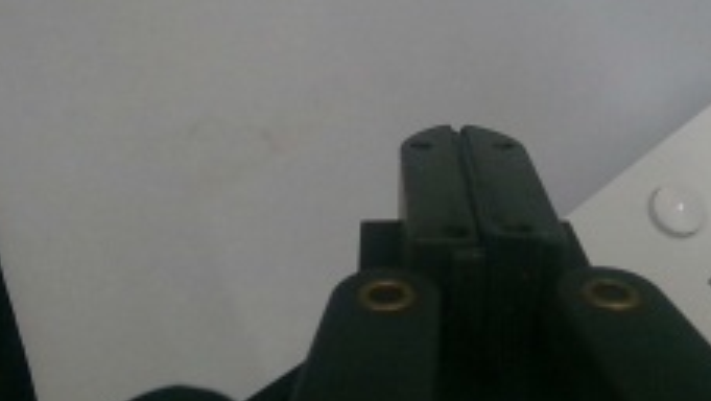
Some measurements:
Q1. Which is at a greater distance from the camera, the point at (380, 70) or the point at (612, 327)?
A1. the point at (380, 70)

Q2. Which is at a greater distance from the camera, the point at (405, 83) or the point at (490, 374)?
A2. the point at (405, 83)

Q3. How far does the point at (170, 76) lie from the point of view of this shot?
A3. about 22.5 centimetres

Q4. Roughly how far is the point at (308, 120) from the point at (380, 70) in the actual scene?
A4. about 3.0 centimetres

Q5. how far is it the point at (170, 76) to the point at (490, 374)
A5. about 17.5 centimetres

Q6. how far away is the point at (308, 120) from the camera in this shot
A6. about 22.0 centimetres

